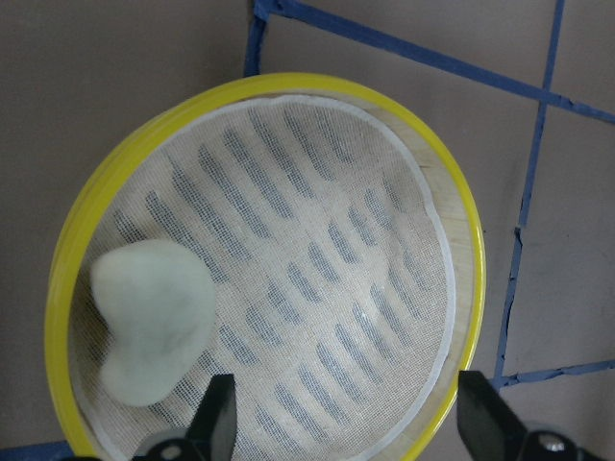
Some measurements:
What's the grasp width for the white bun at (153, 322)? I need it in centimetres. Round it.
About 5 centimetres across.

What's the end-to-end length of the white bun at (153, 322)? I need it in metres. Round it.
close to 0.07 metres

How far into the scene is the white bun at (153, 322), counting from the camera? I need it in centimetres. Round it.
19 centimetres, roughly.

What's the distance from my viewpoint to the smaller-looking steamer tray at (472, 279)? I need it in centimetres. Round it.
The depth is 26 centimetres.

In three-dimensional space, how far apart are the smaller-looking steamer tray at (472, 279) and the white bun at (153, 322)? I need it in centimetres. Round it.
I get 18 centimetres.

